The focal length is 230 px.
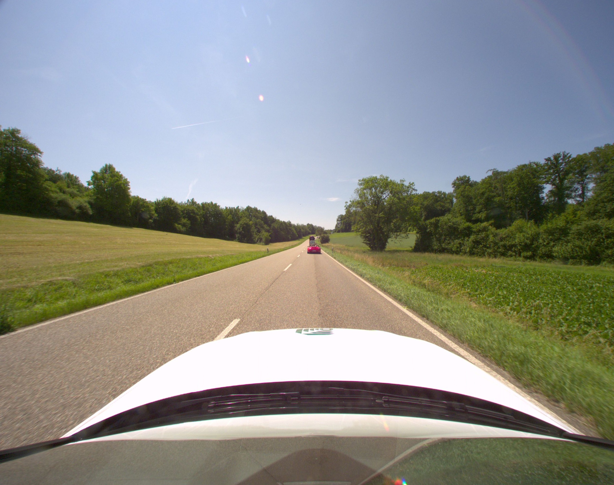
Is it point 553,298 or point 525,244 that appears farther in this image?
point 525,244

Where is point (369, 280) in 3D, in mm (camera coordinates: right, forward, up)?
(2328, 9187, -1543)

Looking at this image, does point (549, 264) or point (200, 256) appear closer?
point (200, 256)

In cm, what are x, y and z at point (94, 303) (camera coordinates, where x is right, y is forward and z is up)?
(-537, 569, -153)

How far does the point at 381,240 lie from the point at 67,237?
56062 millimetres

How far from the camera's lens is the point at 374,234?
2352 inches

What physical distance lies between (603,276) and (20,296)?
128 feet

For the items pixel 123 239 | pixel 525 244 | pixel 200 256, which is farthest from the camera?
pixel 525 244

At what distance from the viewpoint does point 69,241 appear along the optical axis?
55.4 ft

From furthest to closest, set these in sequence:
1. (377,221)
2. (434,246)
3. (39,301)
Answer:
(377,221) → (434,246) → (39,301)

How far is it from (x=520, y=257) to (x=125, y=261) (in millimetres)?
52704

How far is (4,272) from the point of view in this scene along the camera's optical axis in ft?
23.3

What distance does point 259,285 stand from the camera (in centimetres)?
817

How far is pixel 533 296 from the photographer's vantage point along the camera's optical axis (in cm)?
1208

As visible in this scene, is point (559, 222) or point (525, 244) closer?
point (559, 222)

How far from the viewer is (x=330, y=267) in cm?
1407

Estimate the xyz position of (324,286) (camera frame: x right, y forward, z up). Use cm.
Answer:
(46, 793, -156)

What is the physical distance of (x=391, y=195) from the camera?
5323cm

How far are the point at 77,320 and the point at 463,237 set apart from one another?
188ft

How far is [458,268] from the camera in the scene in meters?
25.6

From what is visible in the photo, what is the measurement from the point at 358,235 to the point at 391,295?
59588 mm

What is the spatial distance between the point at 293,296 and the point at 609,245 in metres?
47.4

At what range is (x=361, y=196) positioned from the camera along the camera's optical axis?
2244 inches
